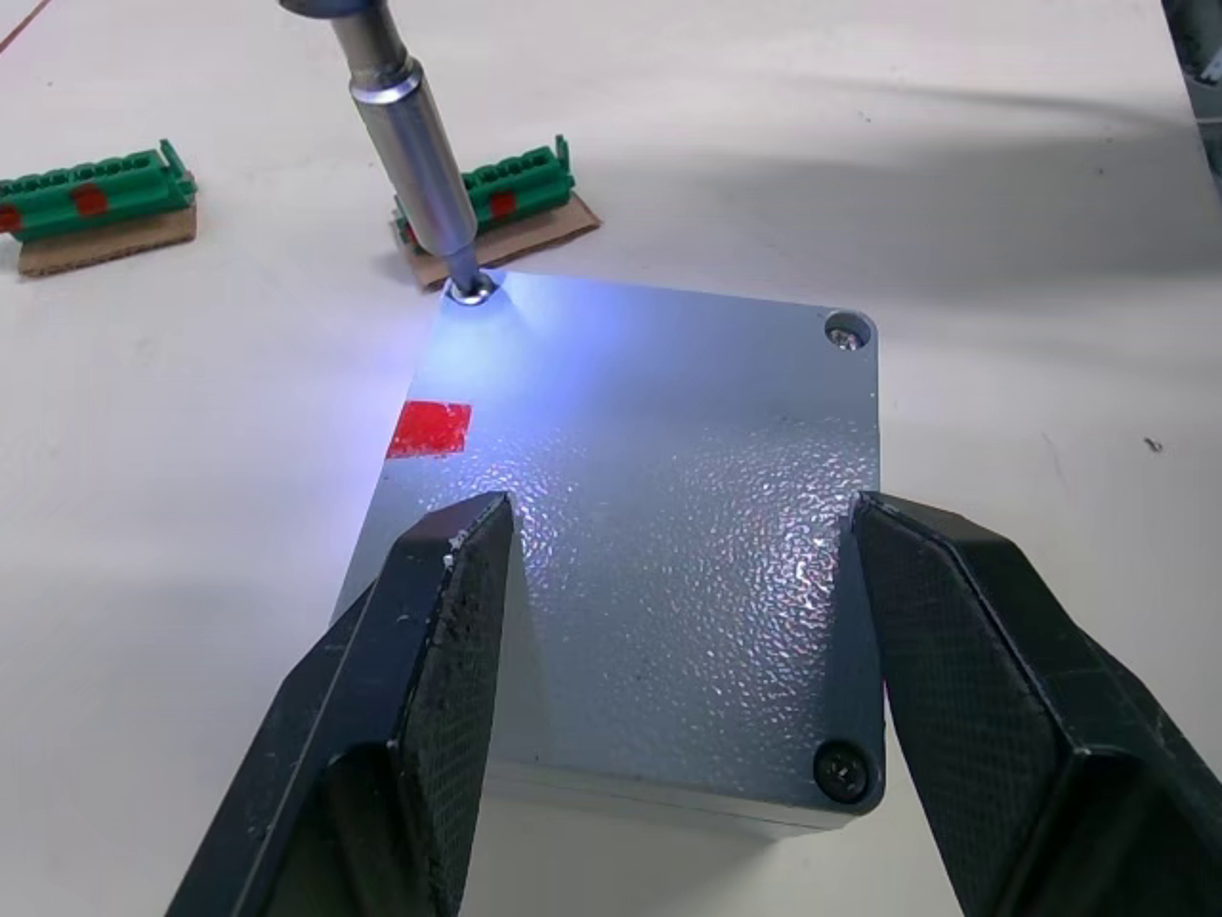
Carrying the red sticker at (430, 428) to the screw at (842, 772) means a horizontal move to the right in the frame.
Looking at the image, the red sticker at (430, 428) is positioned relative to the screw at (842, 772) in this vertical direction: up.
